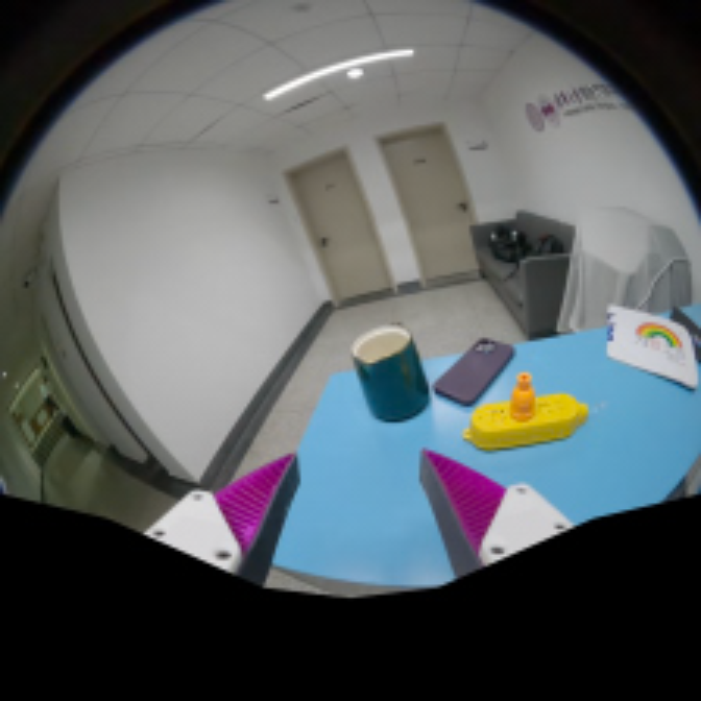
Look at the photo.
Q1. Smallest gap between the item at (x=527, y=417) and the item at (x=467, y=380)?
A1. 5.6cm

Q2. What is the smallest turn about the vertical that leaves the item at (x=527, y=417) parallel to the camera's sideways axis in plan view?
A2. 16°

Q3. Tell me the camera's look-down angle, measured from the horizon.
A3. 27°

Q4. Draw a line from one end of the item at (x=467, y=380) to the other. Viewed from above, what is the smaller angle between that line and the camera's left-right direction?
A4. 36°

